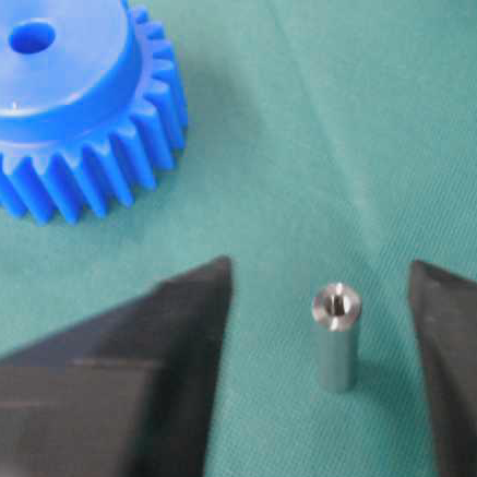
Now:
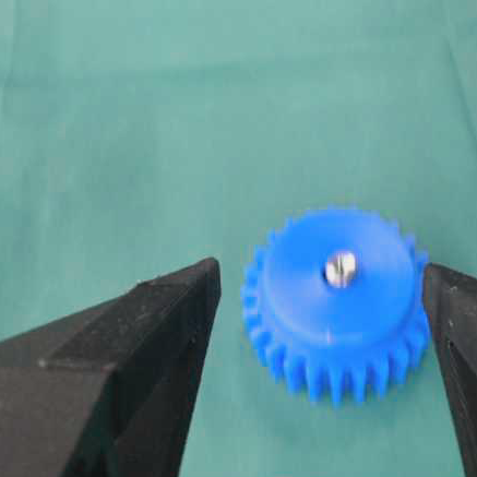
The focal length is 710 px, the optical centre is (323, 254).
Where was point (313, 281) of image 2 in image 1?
[2, 51]
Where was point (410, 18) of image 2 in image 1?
out of view
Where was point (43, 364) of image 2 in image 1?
on the gripper
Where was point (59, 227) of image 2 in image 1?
out of view
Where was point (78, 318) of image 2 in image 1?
on the gripper
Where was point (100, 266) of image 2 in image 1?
out of view
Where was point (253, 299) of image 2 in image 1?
out of view
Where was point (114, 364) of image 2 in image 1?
on the gripper
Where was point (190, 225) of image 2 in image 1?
out of view
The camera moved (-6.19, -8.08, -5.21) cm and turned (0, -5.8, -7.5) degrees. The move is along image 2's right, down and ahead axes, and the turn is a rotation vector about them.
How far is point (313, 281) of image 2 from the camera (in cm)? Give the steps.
Match in image 1: (2, 51)
Lens distortion: small
Without the rotation = (2, 51) rotated by (0, 5.8, 7.5) degrees = (112, 24)
Disparity in y = 24 - 281 = -257 px
Pixels from centre = 24 - 254 = -230 px
Depth = (focal length * move down - pixels from centre * move ahead) / disparity = (710 * (-8.08) - (-230) * (-5.21)) / (-257) = (-5736.8 - 1198.3) / (-257) = -6935.1 / (-257) = 27.0 cm
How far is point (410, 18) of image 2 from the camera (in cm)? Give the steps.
Match in image 1: out of view, so can't triangulate
Estimated depth ~ 39.5 cm
